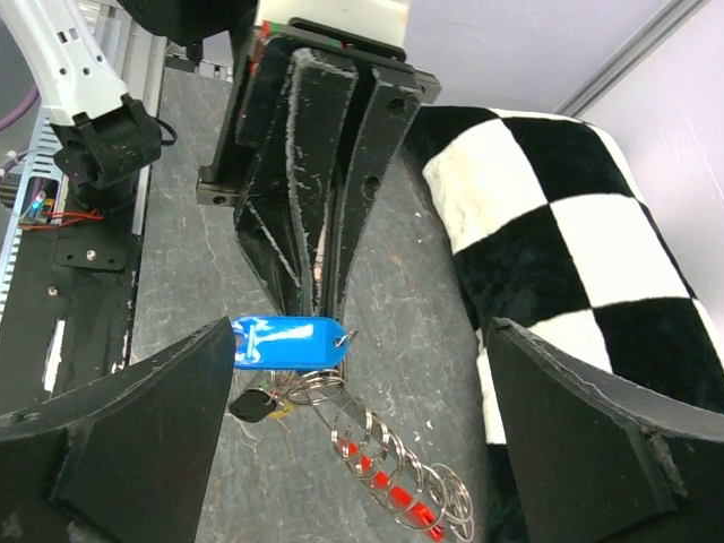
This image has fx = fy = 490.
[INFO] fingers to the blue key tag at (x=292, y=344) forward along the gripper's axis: 0.012 m.
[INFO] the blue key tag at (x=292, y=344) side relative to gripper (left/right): Left.
